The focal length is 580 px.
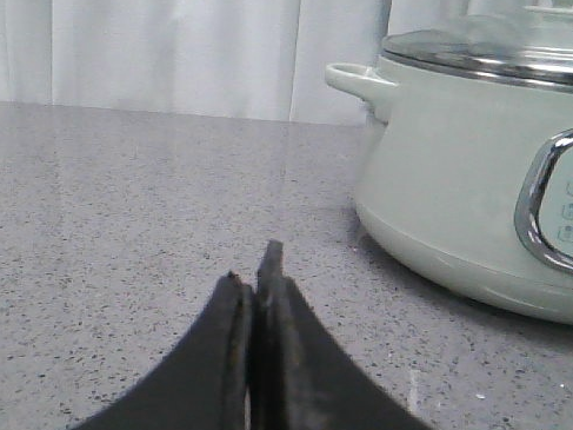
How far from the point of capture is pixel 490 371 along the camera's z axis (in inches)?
11.25

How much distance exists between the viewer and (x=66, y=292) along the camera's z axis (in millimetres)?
318

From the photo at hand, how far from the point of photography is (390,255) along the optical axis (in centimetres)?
40.0

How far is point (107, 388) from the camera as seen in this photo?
0.25m

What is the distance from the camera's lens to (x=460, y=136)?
0.30m

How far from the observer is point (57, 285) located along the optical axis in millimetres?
324

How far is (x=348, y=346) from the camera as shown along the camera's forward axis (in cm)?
29.3

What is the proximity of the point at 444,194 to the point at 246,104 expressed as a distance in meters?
0.50

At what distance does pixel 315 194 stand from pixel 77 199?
7.84 inches

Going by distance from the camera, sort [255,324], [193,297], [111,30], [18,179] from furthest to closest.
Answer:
[111,30] → [18,179] → [193,297] → [255,324]

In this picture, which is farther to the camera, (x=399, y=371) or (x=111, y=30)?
(x=111, y=30)

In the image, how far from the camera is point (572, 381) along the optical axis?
0.28 m

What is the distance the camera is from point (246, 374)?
102mm

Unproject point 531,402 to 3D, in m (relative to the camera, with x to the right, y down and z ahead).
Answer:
(0.108, 0.082, 0.267)

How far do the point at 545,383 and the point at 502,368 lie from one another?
1.9 centimetres

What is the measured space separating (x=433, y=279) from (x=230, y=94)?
1.620ft

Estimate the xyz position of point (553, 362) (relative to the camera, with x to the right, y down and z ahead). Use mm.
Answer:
(132, 72, 298)

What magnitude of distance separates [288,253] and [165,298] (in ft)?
0.32

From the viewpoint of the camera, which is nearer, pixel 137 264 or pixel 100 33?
pixel 137 264

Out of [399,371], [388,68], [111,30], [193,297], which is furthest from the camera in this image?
[111,30]

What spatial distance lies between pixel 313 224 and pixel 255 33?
0.38 m

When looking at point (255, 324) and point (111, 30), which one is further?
point (111, 30)

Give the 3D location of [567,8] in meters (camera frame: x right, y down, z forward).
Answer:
(0.165, -0.121, 0.344)
